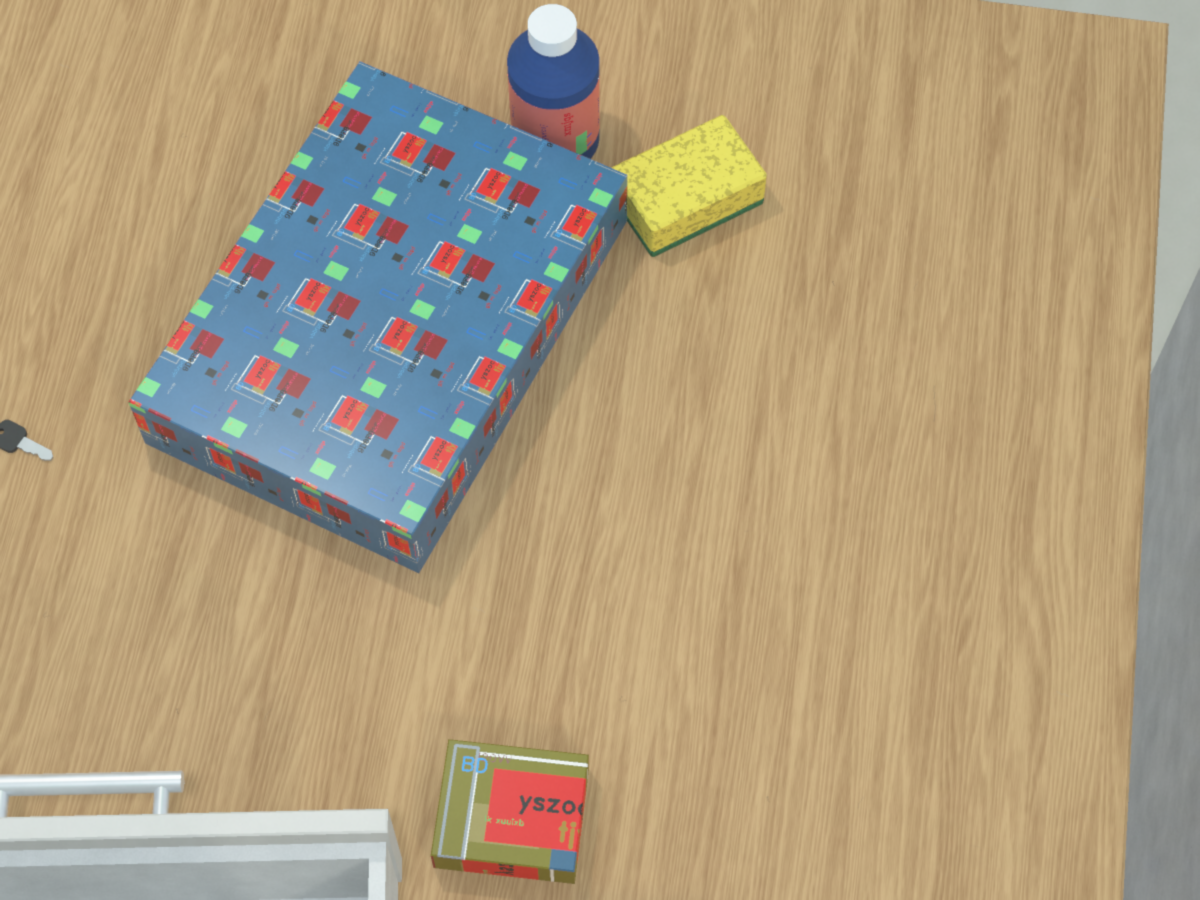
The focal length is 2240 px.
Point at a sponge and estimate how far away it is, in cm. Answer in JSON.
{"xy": [691, 185], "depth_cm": 143.2}
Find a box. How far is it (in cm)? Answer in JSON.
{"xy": [383, 314], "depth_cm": 136.4}
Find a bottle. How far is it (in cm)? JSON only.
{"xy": [556, 81], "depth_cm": 139.6}
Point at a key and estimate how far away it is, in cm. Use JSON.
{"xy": [20, 441], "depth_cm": 138.6}
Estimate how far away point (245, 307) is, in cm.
136.6
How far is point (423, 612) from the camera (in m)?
1.338
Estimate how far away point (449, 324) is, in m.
1.361
